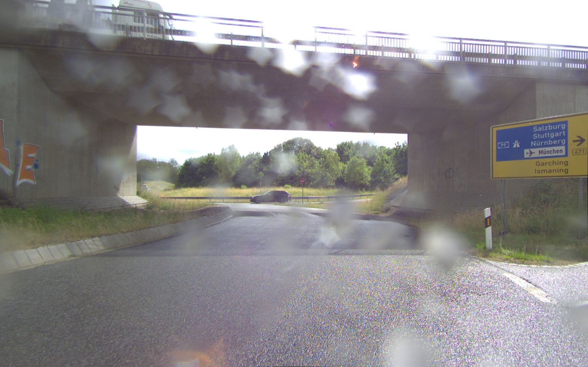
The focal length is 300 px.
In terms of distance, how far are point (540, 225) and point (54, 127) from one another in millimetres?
19083

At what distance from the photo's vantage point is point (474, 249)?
732 cm

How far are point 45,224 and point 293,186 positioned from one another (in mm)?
46150

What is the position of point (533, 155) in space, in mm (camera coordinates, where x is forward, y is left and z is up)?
(9417, -7408, 901)

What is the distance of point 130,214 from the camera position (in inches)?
394

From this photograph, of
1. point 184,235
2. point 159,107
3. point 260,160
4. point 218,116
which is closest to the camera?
point 184,235

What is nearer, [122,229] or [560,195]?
[122,229]

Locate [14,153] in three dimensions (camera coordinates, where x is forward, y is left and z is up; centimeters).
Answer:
(1047, 978, 109)

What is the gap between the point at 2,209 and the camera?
8.82 metres

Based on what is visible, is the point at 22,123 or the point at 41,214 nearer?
the point at 41,214

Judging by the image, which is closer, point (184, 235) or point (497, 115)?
point (184, 235)

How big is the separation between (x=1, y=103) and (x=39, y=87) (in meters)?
1.56

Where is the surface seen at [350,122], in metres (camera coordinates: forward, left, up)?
(19.62, -3.54, 3.95)

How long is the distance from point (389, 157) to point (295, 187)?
116ft

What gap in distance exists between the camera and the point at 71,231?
6.80 meters

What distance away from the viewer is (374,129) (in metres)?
22.6

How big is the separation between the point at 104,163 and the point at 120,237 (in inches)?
474

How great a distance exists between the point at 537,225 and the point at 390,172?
60427 mm

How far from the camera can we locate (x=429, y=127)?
70.4ft

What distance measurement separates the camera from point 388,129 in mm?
22444

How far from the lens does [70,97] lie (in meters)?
13.7

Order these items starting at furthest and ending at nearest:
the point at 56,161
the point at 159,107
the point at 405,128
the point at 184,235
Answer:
the point at 405,128 → the point at 159,107 → the point at 56,161 → the point at 184,235

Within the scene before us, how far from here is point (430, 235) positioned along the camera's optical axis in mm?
10059
